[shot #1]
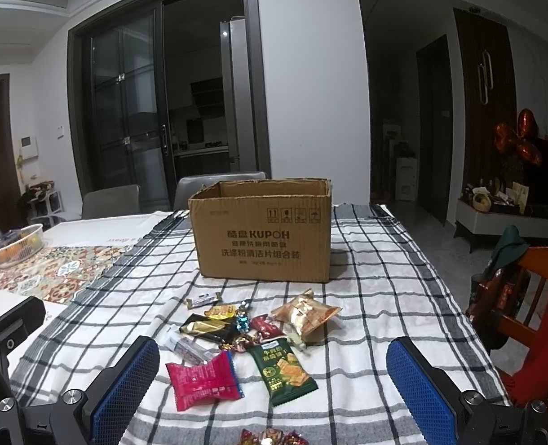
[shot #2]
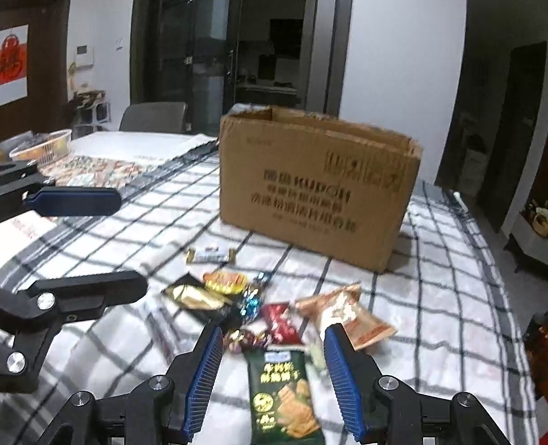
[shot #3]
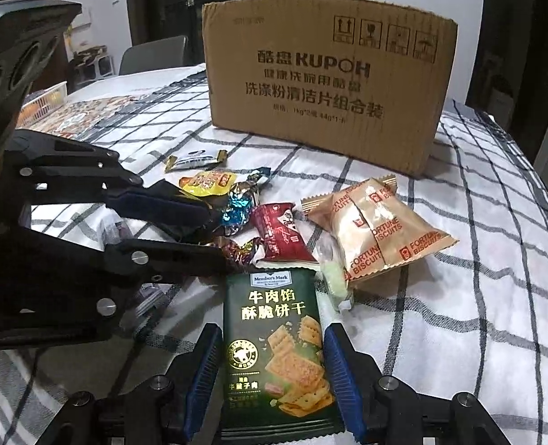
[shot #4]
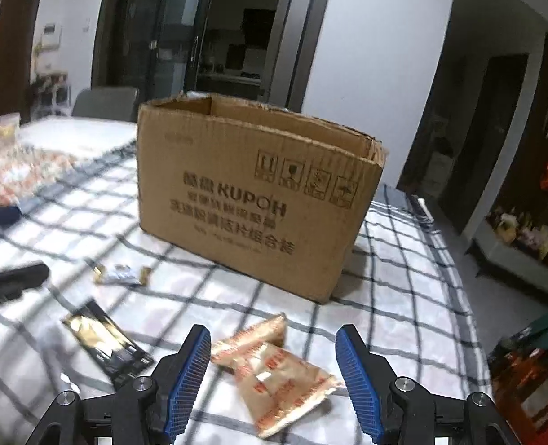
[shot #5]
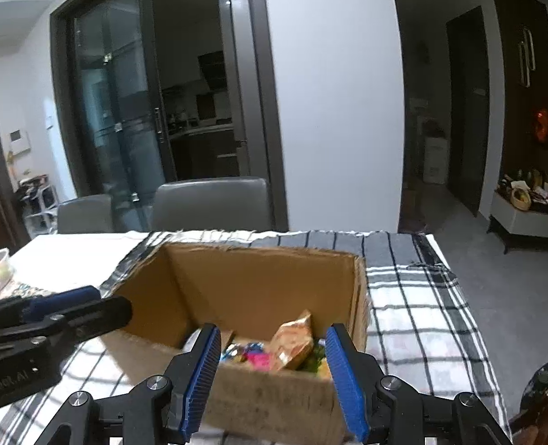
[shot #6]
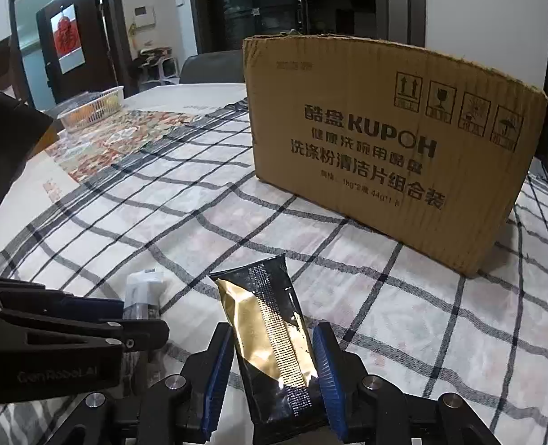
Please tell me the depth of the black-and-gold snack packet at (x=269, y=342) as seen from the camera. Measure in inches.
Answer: 4.3 in
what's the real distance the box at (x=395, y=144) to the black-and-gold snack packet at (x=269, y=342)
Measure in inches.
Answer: 5.8 in
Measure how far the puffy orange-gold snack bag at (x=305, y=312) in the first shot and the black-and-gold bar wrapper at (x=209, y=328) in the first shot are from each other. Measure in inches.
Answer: 5.3 in
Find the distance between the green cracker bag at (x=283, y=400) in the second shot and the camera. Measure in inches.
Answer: 6.7 in
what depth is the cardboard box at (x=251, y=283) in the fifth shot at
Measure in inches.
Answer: 12.3 in
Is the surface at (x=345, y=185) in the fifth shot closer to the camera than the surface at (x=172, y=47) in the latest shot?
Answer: Yes
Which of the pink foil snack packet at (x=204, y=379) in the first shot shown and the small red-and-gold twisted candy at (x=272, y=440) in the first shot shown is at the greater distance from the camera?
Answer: The pink foil snack packet
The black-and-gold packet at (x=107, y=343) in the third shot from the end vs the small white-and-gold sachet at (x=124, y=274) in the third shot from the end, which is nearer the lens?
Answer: The black-and-gold packet
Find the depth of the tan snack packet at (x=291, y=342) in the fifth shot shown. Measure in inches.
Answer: 10.8 in
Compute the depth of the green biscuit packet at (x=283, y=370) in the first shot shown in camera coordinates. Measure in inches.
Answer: 10.8 in
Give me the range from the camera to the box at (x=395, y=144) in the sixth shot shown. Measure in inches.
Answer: 6.7 in
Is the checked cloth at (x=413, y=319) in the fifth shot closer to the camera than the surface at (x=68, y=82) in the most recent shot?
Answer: Yes
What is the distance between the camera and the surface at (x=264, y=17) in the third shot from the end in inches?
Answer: 115.9 in
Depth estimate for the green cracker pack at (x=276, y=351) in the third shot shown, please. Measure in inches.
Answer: 4.4 in
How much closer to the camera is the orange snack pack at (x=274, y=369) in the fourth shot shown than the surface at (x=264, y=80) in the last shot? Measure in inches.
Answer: 2.0 in
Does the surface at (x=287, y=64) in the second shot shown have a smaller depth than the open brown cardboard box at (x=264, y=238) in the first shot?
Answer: No
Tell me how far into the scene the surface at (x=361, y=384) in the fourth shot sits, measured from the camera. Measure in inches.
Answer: 3.0 in
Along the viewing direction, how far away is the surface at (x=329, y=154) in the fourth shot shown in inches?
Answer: 7.8 in
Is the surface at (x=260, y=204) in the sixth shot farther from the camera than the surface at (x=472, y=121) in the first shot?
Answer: No
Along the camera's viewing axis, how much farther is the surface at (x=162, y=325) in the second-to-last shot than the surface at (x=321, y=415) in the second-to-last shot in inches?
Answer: 5.9 in
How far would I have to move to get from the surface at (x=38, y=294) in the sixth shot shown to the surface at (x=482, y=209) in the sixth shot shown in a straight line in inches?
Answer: 11.2 in
